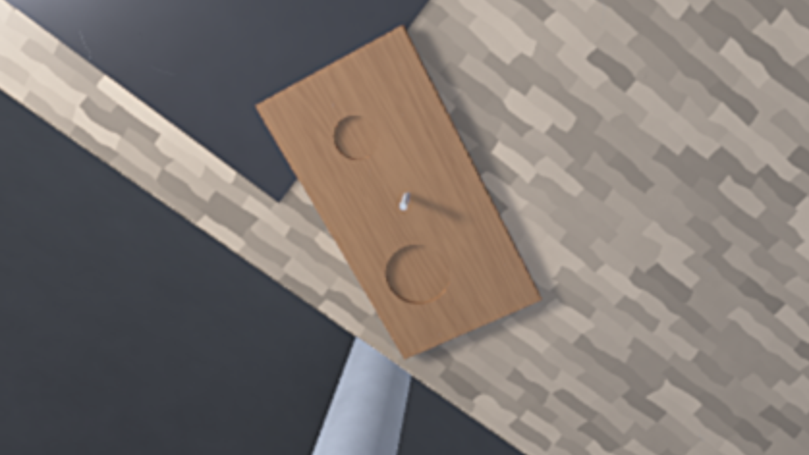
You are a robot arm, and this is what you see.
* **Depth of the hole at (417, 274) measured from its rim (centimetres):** 0.5 cm
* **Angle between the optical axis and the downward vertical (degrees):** 19°
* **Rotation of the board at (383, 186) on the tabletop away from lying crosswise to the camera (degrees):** 62°
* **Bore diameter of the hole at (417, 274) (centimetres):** 4.5 cm
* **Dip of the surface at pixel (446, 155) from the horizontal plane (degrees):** 0°
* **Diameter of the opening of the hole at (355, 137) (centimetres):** 3.0 cm
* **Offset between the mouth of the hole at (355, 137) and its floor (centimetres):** 0.4 cm
